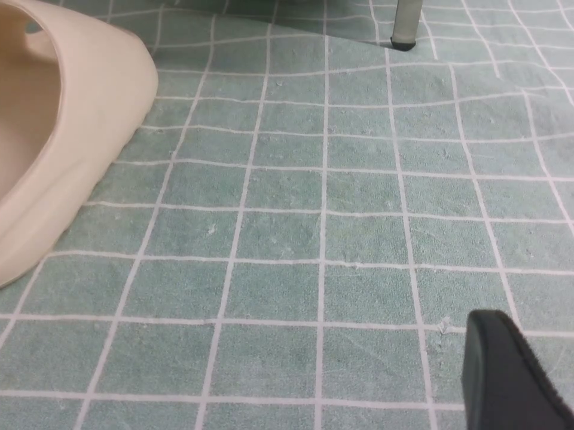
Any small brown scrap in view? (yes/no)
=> No
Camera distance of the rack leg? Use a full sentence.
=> The camera sees the rack leg at a depth of 0.474 metres.
